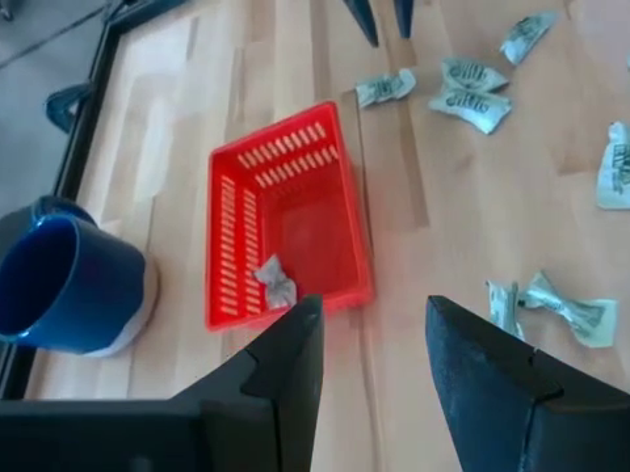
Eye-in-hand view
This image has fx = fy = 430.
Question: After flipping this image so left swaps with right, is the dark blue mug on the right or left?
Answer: right

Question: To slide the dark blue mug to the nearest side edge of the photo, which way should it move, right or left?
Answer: left

